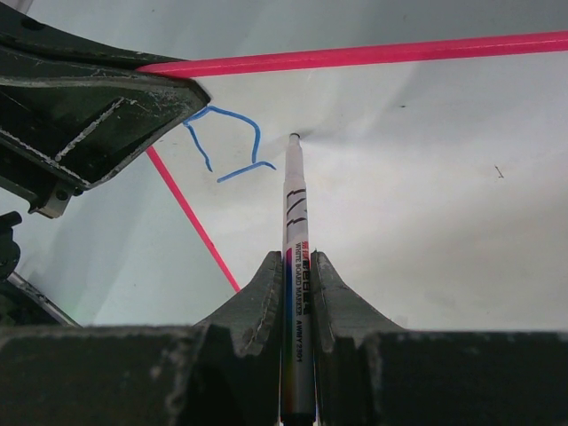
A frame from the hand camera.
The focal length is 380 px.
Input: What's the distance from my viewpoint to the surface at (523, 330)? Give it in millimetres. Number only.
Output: 327
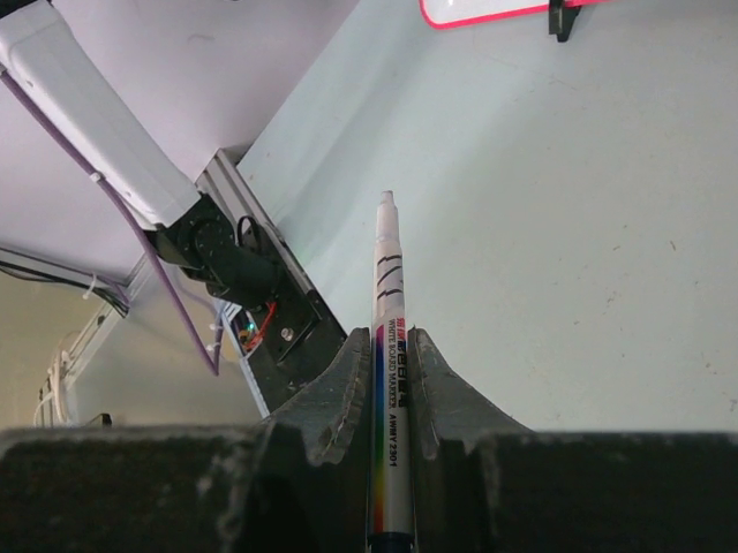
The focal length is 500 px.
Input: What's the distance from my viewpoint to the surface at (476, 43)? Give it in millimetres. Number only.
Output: 515
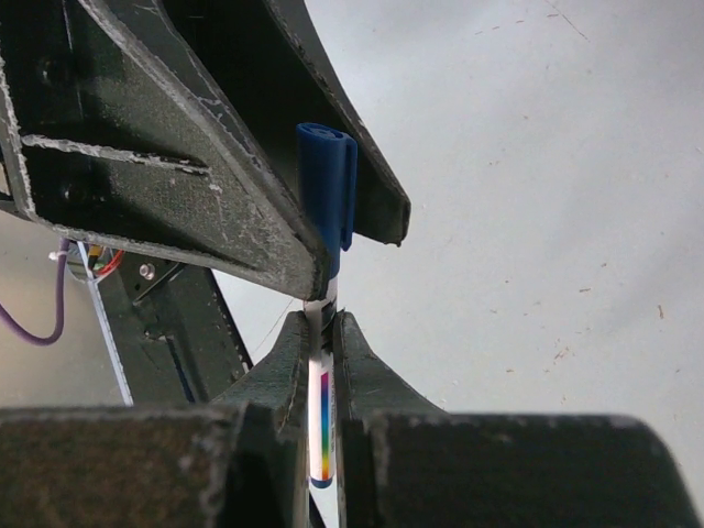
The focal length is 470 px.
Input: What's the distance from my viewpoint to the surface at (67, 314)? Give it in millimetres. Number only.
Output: 456
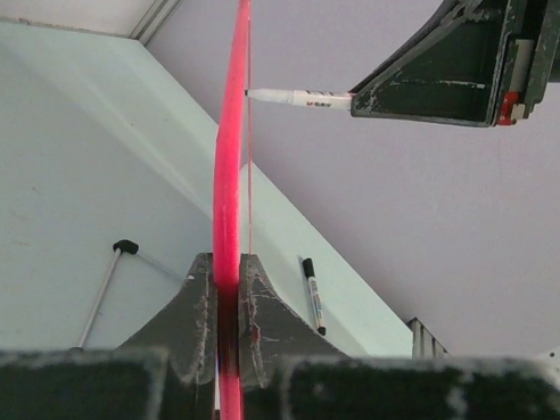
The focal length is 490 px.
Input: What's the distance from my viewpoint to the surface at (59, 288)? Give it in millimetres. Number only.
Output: 365
